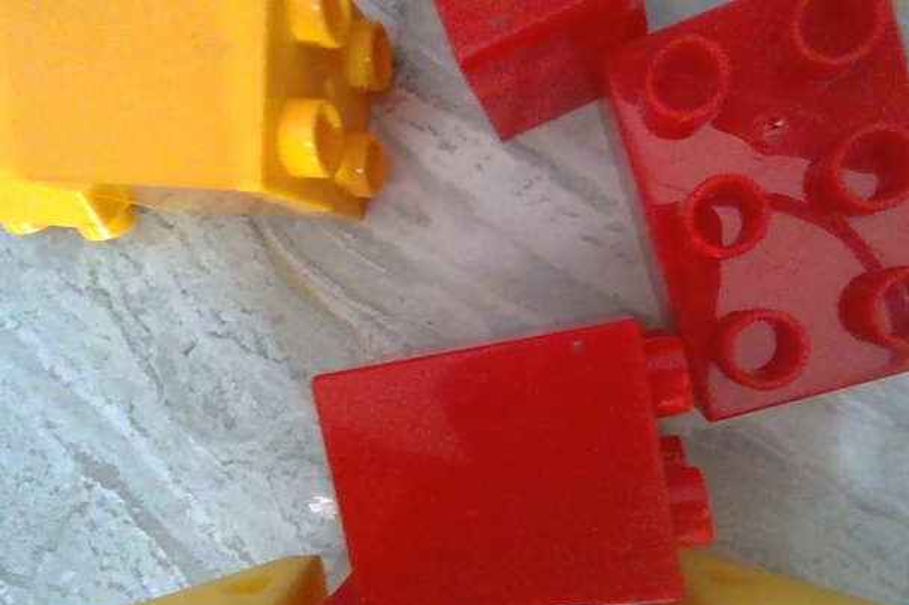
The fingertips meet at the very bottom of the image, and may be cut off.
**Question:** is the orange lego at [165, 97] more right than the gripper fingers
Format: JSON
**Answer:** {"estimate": false}

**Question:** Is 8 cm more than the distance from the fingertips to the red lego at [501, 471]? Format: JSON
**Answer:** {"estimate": true}

